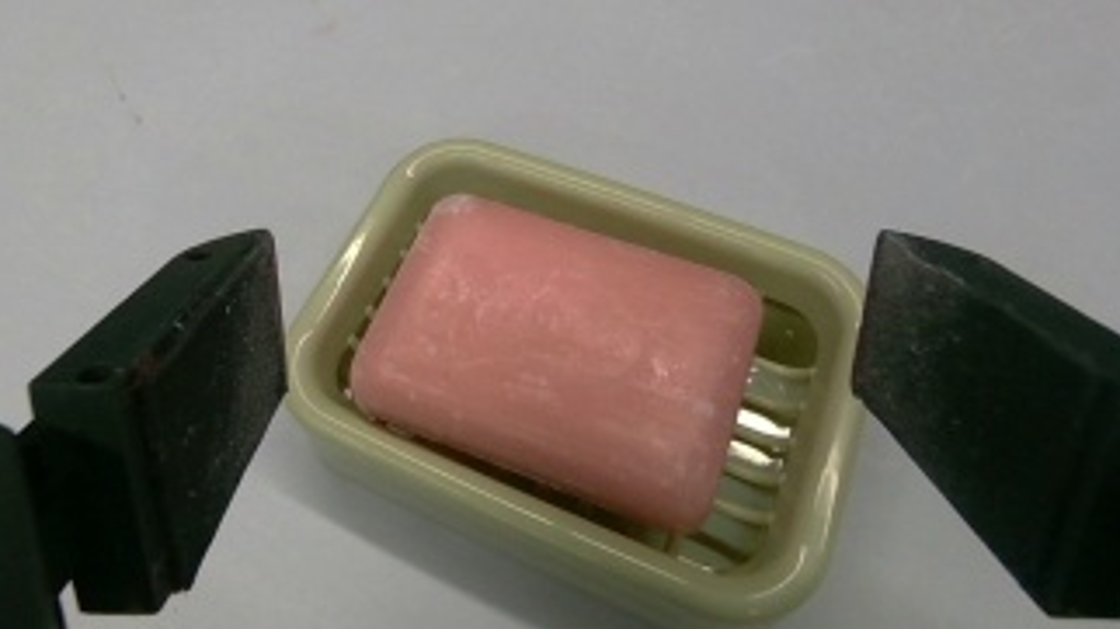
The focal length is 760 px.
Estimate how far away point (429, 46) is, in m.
0.261
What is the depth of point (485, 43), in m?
0.260
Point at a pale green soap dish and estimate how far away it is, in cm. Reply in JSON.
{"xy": [711, 585], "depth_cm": 14.0}
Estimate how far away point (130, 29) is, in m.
0.276
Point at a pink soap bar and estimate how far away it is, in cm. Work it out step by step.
Pixel: (554, 356)
Edge pixels: (388, 299), (735, 415)
Span in pixels = sqrt((735 - 388)**2 + (415 - 299)**2) = 366 px
Actual span ~ 7.4 cm
Depth = focal length * actual span / span in pixels = 760 * 7.4 / 366 = 15.4 cm
